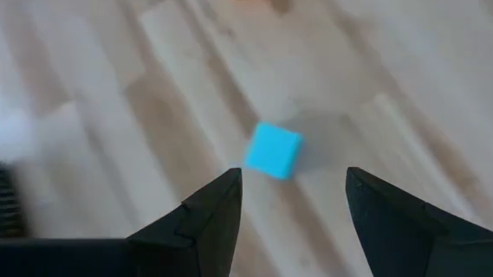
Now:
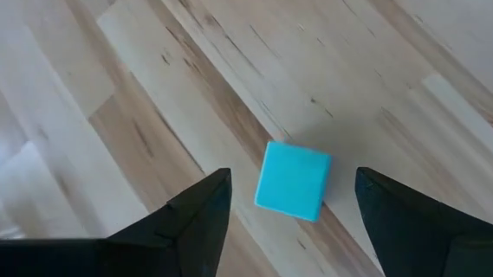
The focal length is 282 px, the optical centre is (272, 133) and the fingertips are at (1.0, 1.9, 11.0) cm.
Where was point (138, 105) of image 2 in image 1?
[163, 85]
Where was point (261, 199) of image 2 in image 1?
[248, 161]
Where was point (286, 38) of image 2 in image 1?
[282, 53]
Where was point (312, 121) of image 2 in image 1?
[291, 113]
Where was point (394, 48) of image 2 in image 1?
[358, 71]
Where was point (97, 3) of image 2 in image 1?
[142, 4]
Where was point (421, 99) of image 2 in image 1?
[371, 110]
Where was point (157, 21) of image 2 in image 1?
[186, 25]
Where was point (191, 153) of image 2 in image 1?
[201, 126]
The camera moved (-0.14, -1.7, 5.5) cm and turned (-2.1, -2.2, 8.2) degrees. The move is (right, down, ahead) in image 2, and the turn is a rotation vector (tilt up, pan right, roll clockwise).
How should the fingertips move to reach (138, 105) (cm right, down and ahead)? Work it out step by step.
Same point in image 1: (163, 85)
Lens distortion: small
Corrected for the turn = (163, 85) rotated by (2.1, 2.2, -8.2) degrees = (168, 90)
Parallax in x = 168 − 138 = 30 px
Pixels from centre = 168 − 272 = -104 px
Depth = (focal length × move right − pixels from centre × move ahead) / parallax = (282 × (-0.14) − (-104) × 5.5) / 30 = (-39.48 − (-572)) / 30 = 532.52 / 30 = 17.8 cm
Right of the camera = (x − centre x) × depth / focal length = (138 − 272) × 17.8 / 282 = -8.5 cm
Down from the camera = (y − centre y) × depth / focal length = (105 − 133) × 17.8 / 282 = -1.8 cm
From the fingertips = (right, down, depth) − fingertips = (-8.5, -1.8, 17.8) − (1.0, 1.9, 11.0) = (-9.5, -3.7, 6.8) cm
Would closing now pinch that exact spot? no
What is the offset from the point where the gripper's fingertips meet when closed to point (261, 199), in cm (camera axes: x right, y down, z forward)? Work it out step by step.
Same point in image 1: (248, 161)
Lens distortion: small
Corrected for the turn = (248, 161) rotated by (2.1, 2.2, -8.2) degrees = (262, 153)
Parallax in y = 153 − 199 = -46 px
Pixels from centre = 153 − 133 = 20 px
Depth = (focal length × move down − pixels from centre × move ahead) / parallax = (282 × (-1.7) − 20 × 5.5) / (-46) = (-479.4 − 110) / (-46) = -589.4 / (-46) = 12.8 cm
Right of the camera = (x − centre x) × depth / focal length = (261 − 272) × 12.8 / 282 = -0.5 cm
Down from the camera = (y − centre y) × depth / focal length = (199 − 133) × 12.8 / 282 = 3.0 cm
From the fingertips = (right, down, depth) − fingertips = (-0.5, 3.0, 12.8) − (1.0, 1.9, 11.0) = (-1.5, 1.1, 1.8) cm
Would closing now pinch that exact spot? maybe
